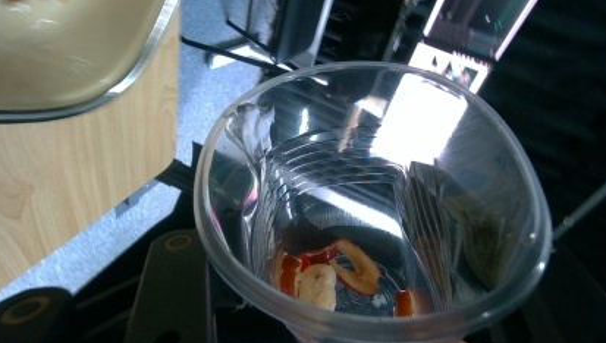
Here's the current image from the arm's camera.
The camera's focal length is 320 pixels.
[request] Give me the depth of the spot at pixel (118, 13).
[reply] Estimated at 12.0 centimetres.
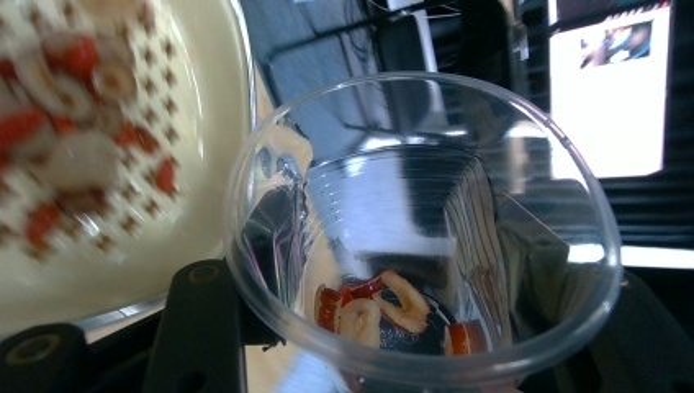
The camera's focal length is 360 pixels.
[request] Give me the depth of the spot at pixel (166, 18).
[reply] Estimated at 15.0 centimetres.
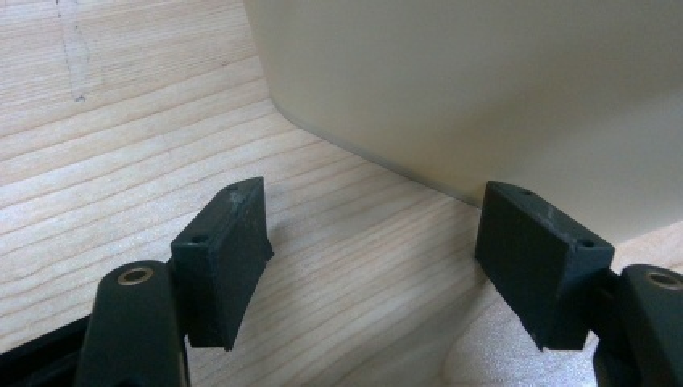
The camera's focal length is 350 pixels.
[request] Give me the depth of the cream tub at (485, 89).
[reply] Estimated at 8.4 centimetres.
